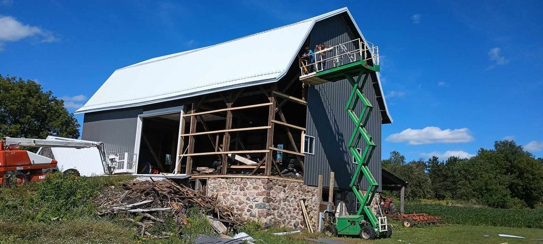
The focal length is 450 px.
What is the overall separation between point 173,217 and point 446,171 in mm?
71146

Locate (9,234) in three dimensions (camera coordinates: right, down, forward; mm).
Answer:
(-6461, 2768, 10957)

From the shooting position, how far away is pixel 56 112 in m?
38.8

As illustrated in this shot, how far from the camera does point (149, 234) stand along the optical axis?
13.5 m

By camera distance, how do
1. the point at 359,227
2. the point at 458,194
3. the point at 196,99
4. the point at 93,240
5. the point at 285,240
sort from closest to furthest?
the point at 93,240, the point at 285,240, the point at 359,227, the point at 196,99, the point at 458,194

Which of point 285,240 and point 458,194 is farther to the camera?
point 458,194

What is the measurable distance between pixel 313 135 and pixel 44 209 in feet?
35.5

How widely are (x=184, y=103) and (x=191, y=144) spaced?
2.17 m

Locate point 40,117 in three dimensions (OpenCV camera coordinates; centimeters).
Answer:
(-1963, -37, 3770)

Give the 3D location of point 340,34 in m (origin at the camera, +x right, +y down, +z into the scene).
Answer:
(3.42, -4.35, 22.20)

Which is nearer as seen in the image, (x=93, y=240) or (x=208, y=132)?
(x=93, y=240)

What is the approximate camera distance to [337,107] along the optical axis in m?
21.5

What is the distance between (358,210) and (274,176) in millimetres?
3791

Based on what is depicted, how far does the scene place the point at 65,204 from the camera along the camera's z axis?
14.6 metres

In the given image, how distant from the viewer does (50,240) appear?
10.6m

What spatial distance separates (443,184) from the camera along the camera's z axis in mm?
77317

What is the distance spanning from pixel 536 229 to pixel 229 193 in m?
21.5

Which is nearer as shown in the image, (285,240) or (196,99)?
(285,240)

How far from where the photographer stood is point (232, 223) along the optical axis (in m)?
16.7

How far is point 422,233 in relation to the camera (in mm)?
21185

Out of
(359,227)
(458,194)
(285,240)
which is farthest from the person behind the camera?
(458,194)

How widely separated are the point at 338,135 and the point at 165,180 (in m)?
8.31

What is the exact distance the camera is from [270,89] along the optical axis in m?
18.7
